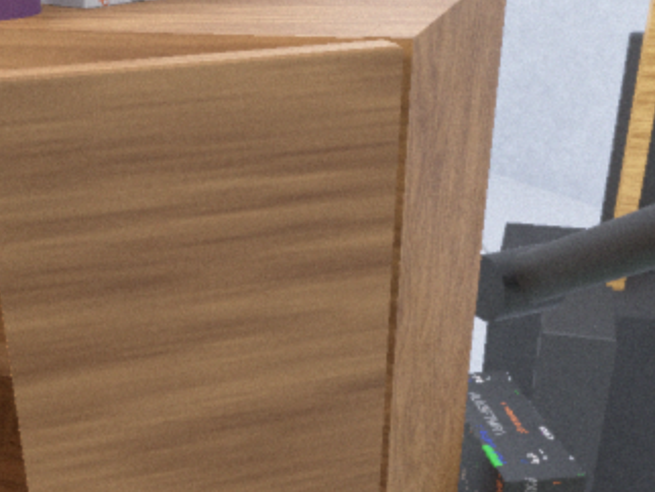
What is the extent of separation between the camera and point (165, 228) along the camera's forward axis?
0.286 m

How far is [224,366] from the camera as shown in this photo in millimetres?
311

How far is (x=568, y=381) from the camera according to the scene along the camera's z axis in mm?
1807

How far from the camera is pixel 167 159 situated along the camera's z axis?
27.9 cm

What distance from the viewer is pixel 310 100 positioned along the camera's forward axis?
0.290 metres

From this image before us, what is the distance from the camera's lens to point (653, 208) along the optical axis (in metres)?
0.768
